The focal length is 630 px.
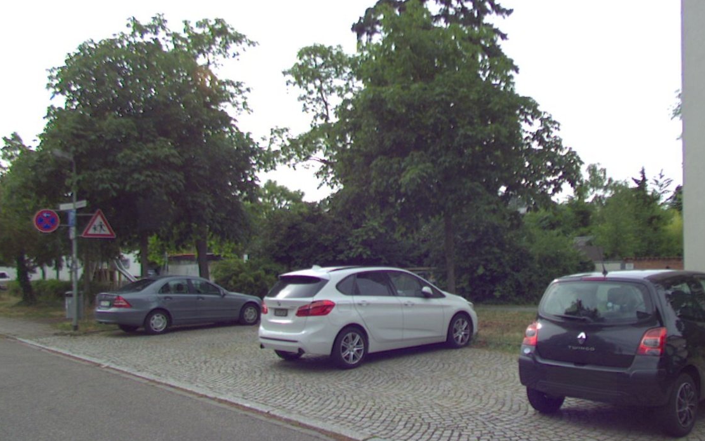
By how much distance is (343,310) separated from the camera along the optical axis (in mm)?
9650

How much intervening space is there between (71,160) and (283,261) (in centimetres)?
1321

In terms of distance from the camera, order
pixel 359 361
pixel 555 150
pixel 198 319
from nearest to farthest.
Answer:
1. pixel 359 361
2. pixel 555 150
3. pixel 198 319

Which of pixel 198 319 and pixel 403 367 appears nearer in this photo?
pixel 403 367

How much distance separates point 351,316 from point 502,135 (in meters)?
6.04

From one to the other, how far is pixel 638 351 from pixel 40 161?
668 inches

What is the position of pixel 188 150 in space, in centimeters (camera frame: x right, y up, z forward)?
(-457, 188, 1815)

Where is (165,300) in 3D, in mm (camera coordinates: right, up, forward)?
(-4645, -1931, 15900)

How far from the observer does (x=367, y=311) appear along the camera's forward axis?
996 centimetres

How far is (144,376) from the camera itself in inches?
395

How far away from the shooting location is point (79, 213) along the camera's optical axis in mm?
19133

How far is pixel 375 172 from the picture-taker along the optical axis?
45.4 ft

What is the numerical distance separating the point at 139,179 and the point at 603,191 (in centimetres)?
4365

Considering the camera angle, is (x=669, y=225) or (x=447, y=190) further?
(x=669, y=225)

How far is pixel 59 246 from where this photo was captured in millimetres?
22403

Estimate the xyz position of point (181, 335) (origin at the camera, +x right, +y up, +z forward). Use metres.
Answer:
(-4.21, -2.78, 15.76)

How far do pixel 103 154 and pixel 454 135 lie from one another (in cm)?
1003

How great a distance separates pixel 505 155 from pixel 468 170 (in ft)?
3.69

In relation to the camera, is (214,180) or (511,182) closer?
(511,182)

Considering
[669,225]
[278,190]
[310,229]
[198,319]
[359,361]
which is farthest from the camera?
[278,190]

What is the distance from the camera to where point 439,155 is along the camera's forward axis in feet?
44.3

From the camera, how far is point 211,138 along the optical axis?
2025cm

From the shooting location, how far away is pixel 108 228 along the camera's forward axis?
57.6 ft
